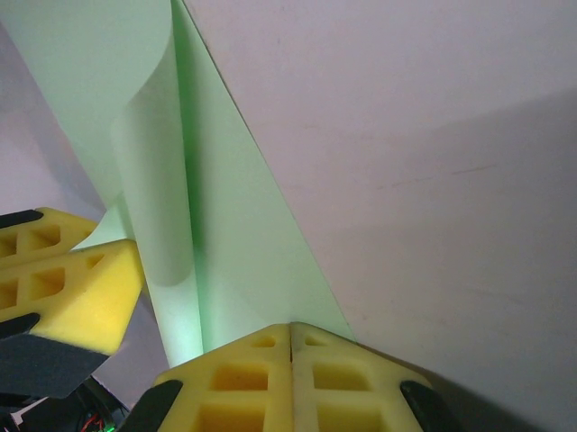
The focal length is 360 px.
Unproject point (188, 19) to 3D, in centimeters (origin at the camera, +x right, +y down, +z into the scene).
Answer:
(-2.1, -4.2, 7.5)

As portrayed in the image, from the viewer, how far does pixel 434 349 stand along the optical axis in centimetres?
6.5

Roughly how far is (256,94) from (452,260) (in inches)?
1.87

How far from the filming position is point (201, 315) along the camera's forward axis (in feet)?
0.427

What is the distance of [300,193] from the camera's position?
0.073m

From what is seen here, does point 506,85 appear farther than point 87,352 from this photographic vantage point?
No

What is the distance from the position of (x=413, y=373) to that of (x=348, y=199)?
34mm

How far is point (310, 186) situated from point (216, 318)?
0.234ft

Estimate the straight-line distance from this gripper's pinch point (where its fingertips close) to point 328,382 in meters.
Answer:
0.022

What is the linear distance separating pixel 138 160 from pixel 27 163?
197mm

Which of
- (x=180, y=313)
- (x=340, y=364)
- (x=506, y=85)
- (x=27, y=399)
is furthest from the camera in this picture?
(x=27, y=399)

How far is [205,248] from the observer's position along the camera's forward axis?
0.108 metres

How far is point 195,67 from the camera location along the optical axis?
0.261ft

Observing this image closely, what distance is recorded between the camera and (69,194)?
7.33 inches

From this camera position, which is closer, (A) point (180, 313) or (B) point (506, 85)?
(B) point (506, 85)

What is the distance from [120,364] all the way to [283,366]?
246 mm

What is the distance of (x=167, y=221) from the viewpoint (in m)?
0.090

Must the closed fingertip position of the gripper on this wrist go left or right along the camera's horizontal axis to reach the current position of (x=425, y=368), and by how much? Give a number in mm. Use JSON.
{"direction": "right", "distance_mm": 25}

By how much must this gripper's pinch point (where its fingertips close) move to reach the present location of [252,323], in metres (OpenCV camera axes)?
(-0.012, -0.001, 0.012)

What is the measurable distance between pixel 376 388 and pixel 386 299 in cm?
1.6

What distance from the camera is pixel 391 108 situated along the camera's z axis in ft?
0.177

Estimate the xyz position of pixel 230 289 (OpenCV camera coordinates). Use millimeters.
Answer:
(-17, 22, 107)

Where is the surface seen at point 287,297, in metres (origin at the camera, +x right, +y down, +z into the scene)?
(0.000, 0.020, 0.089)

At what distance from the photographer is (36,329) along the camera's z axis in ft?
0.332

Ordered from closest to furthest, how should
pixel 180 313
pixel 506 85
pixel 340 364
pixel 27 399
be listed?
1. pixel 506 85
2. pixel 340 364
3. pixel 180 313
4. pixel 27 399

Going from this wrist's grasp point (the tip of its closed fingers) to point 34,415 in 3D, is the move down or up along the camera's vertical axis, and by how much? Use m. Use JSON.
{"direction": "down", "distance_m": 0.176}

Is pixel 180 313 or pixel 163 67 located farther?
pixel 180 313
